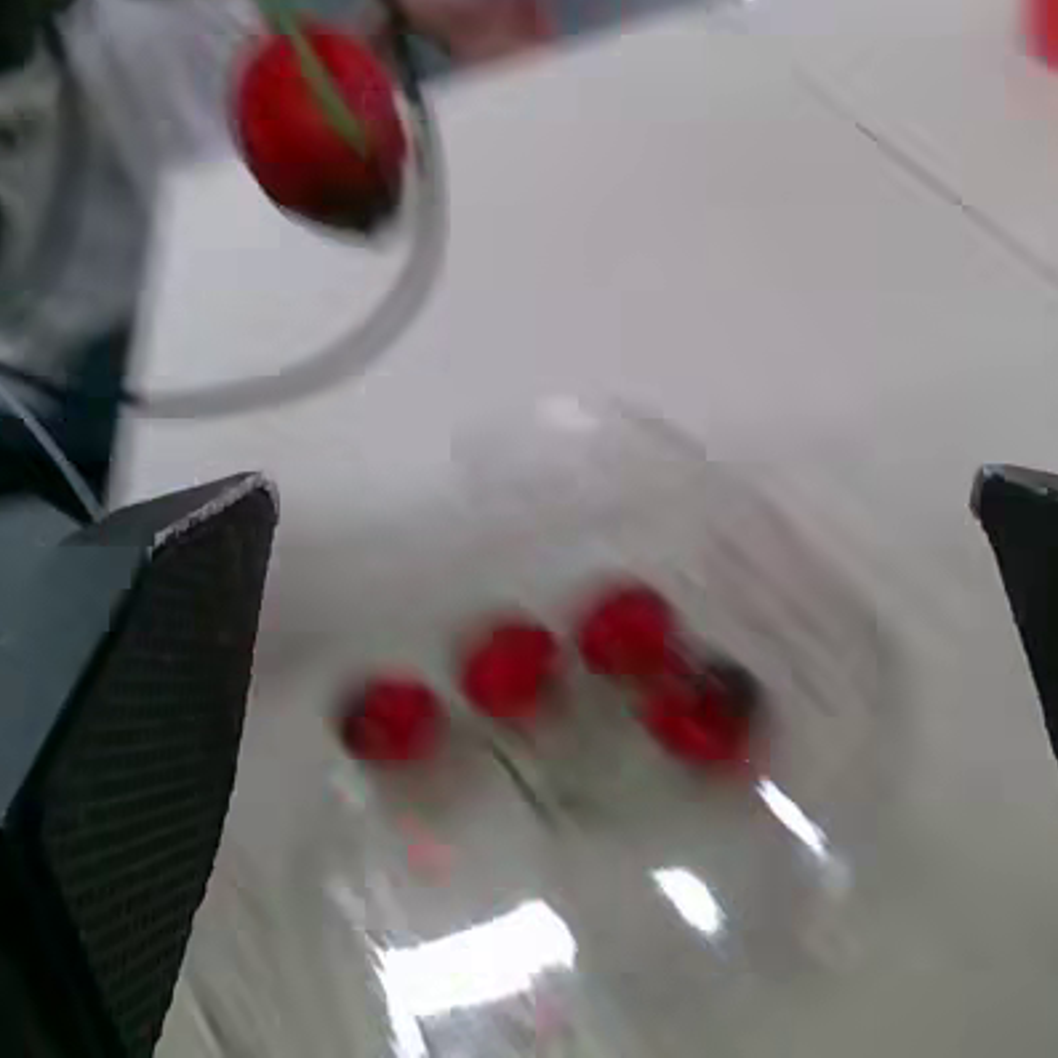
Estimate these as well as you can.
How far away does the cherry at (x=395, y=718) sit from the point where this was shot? Approx. 30.3cm.
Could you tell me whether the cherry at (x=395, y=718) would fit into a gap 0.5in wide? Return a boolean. False
